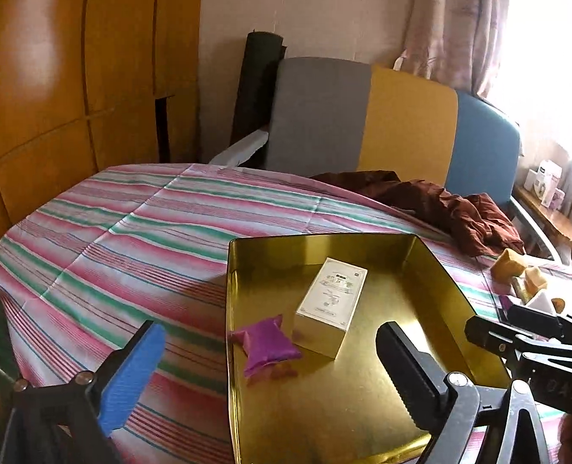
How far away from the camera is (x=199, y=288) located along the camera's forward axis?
1.006ft

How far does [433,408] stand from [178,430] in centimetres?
20.9

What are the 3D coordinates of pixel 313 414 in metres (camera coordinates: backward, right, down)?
(-0.194, 0.027, 0.163)

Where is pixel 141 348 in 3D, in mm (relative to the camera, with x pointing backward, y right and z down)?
(-81, -54, 44)

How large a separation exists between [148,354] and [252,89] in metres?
1.153

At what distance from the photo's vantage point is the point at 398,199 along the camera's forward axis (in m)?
0.538

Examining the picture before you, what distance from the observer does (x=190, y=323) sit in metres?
0.262

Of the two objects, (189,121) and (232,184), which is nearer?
(232,184)

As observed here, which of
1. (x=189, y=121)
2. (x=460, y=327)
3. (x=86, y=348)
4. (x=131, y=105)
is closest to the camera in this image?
(x=86, y=348)

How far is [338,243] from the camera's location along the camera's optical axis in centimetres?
35.5

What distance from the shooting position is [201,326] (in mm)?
261

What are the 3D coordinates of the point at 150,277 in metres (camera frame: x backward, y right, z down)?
(-0.310, -0.178, 0.059)

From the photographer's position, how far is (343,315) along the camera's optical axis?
0.232 meters

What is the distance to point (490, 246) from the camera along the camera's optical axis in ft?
1.443

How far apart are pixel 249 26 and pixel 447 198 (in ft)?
3.878

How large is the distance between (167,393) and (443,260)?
1.489 feet

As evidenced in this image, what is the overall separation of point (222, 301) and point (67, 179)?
2.276 feet

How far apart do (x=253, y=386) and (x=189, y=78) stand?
134.8 centimetres

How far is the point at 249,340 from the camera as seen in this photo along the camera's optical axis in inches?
8.99

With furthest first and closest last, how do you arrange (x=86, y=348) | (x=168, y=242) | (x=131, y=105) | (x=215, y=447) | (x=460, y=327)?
(x=131, y=105), (x=168, y=242), (x=460, y=327), (x=86, y=348), (x=215, y=447)

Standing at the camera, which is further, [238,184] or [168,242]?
[238,184]

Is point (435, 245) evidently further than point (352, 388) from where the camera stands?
Yes

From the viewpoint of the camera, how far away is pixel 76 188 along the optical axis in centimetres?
51.6
